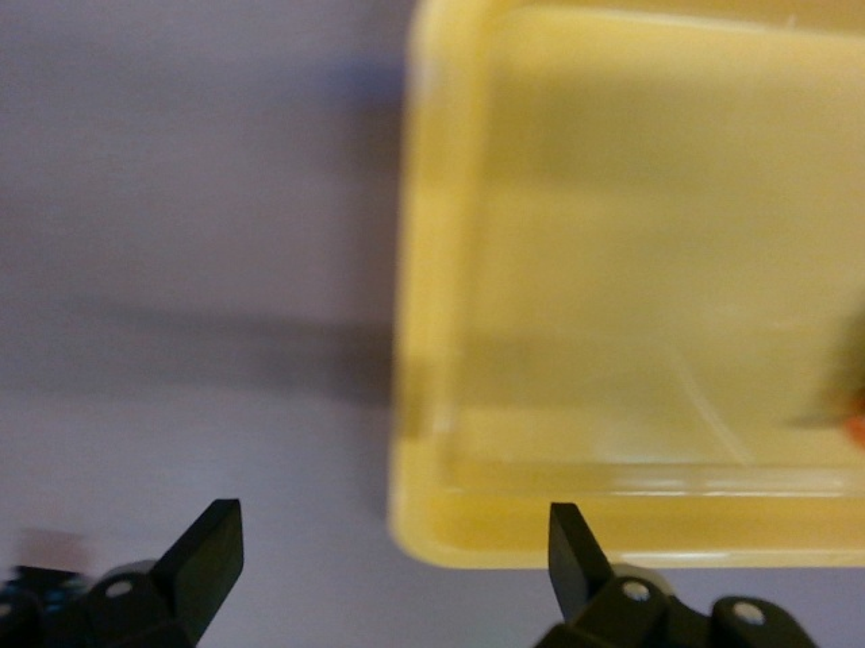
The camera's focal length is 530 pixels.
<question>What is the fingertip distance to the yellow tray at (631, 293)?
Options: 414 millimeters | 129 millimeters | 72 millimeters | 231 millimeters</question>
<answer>129 millimeters</answer>
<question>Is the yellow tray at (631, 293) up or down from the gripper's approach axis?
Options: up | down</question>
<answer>up</answer>
